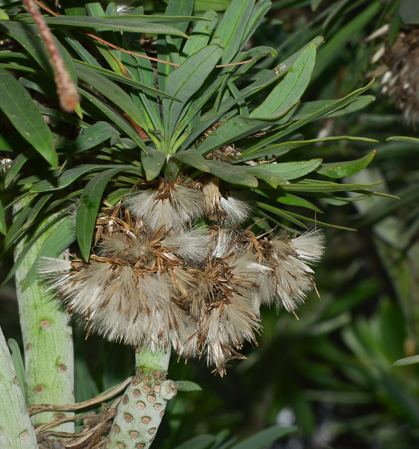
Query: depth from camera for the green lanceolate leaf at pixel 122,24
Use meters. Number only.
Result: 0.259
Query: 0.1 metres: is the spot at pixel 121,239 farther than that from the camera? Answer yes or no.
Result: Yes.
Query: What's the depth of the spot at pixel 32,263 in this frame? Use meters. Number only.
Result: 0.313
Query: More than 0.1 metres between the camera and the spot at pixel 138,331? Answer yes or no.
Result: Yes.
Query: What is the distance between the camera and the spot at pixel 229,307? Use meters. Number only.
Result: 0.285
